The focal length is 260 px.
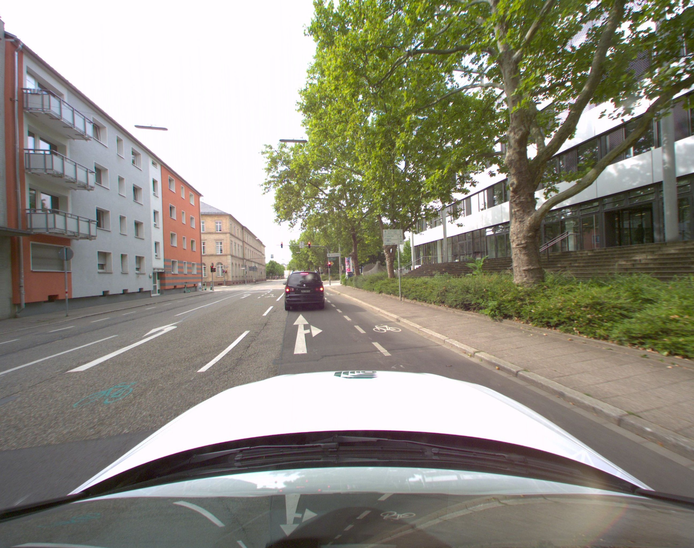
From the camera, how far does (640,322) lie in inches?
163

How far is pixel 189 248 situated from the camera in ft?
98.9

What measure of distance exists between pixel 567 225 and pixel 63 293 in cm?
3139

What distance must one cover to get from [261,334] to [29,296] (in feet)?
44.2

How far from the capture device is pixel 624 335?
4.32 meters

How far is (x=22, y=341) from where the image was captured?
24.2ft

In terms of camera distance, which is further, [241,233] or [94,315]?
[241,233]

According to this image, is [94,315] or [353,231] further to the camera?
[353,231]

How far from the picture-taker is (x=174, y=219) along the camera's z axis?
26.7 metres

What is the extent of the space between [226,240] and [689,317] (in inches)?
2147

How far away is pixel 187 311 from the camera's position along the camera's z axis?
12.2m

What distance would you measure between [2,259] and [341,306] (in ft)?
48.0

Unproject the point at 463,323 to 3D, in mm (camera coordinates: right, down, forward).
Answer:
(2975, 1347, 6949)

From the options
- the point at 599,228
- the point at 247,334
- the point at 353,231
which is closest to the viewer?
the point at 247,334

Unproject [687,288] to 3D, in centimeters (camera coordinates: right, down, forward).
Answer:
(572, 27, 443)

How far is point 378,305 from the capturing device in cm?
1158

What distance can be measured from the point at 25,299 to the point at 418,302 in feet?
57.7

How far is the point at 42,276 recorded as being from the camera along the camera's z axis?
12.6 meters

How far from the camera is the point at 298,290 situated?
10636 millimetres

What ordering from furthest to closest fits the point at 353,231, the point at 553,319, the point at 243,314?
the point at 353,231, the point at 243,314, the point at 553,319

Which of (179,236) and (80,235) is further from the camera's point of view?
(179,236)

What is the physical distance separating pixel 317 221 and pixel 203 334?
2624 centimetres

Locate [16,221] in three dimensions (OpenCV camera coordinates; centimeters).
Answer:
(-1486, -224, 1152)
